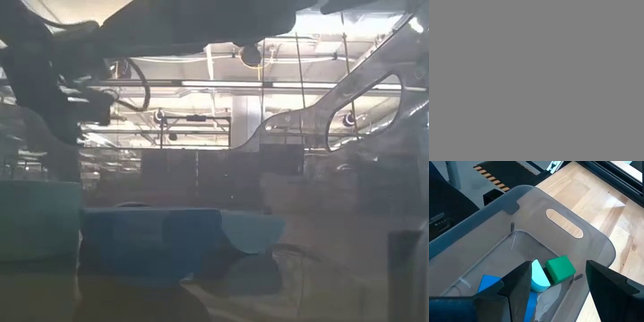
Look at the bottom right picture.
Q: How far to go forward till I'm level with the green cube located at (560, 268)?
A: Around 7.3 cm
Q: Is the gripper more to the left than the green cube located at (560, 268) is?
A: Yes
